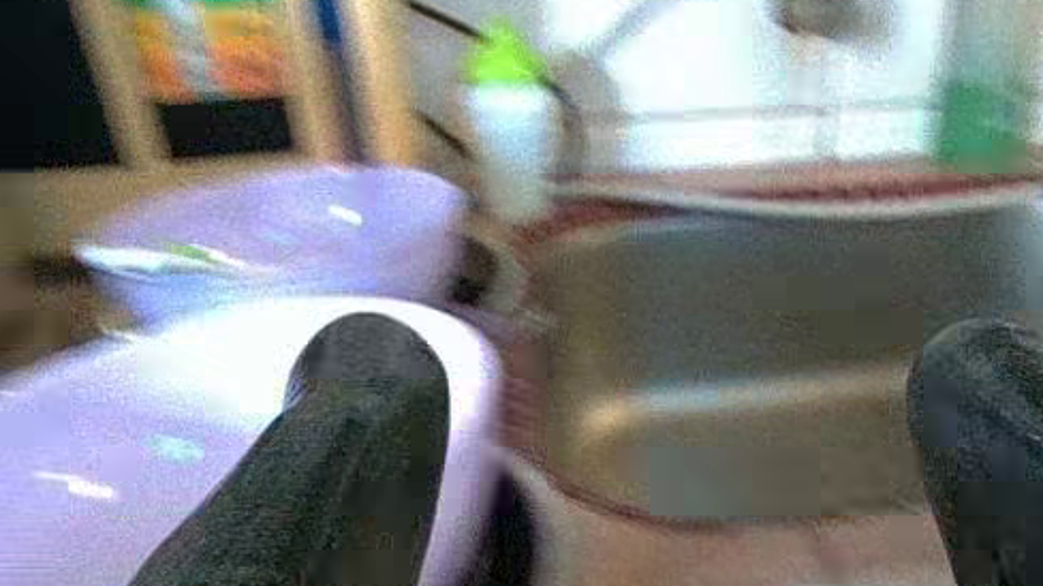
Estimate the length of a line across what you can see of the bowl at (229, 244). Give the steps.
Physical size ≈ 13.8 cm
Opposite edges: (75, 255), (459, 228)
Size in pixels = √((459 − 75)² + (255 − 228)²) = 385 px
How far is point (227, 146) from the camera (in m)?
0.421
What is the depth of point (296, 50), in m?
0.407
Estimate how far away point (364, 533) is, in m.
0.075
